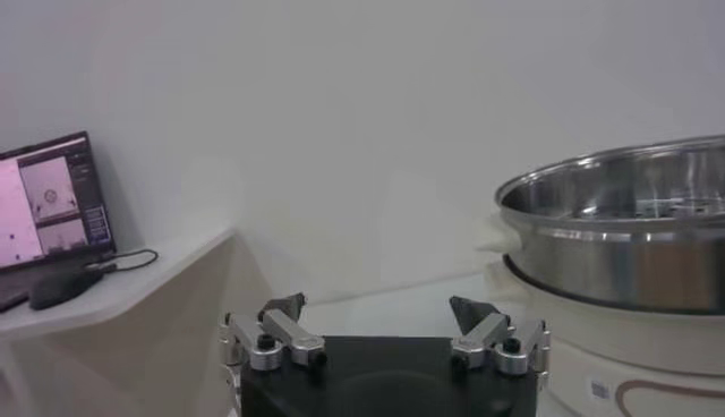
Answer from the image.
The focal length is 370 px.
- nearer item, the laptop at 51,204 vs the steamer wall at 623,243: The steamer wall.
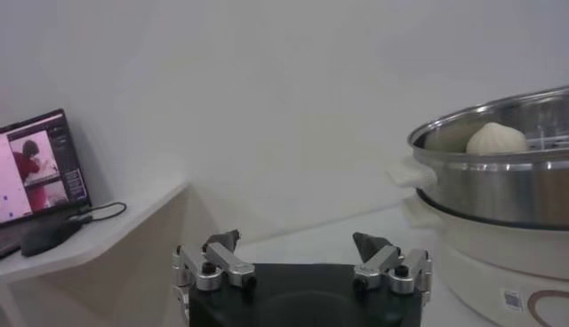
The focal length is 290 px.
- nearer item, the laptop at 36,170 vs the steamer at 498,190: The steamer.
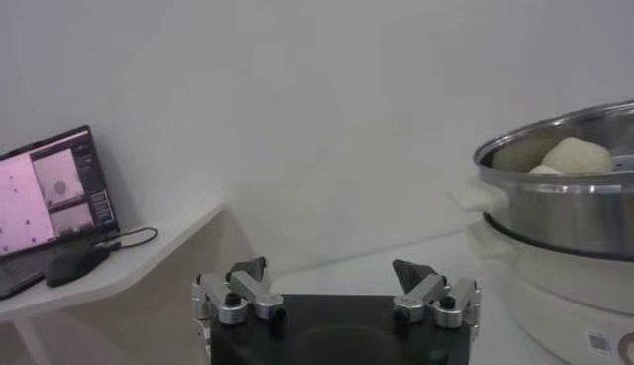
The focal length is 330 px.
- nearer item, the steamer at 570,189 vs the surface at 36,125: The steamer at 570,189.
